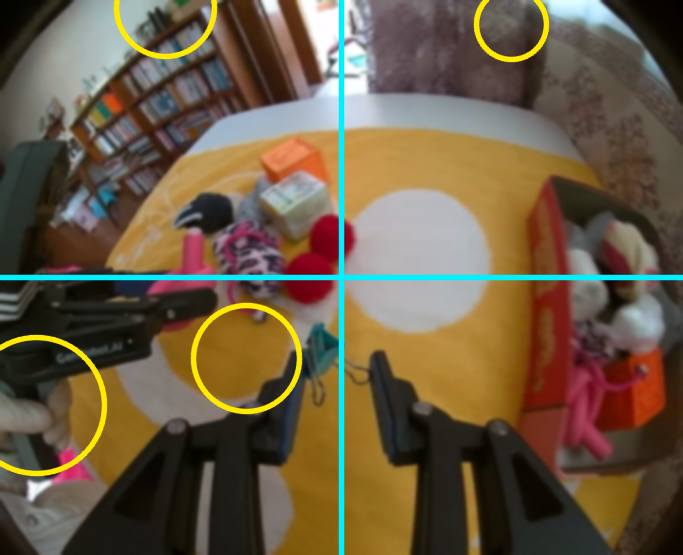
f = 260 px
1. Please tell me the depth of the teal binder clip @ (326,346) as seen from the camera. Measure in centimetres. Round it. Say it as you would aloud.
thirteen centimetres
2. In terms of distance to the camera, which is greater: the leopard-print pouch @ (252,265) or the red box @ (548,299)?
the leopard-print pouch
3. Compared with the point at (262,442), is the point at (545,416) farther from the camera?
yep
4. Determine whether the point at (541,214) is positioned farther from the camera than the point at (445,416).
yep
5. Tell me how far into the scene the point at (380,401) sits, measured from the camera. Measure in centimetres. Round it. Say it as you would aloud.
nine centimetres
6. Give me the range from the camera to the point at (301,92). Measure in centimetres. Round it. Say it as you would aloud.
one hundred twenty-three centimetres
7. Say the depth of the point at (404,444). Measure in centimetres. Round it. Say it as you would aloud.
seven centimetres
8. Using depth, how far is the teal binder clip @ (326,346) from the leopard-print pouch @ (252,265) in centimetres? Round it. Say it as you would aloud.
eleven centimetres
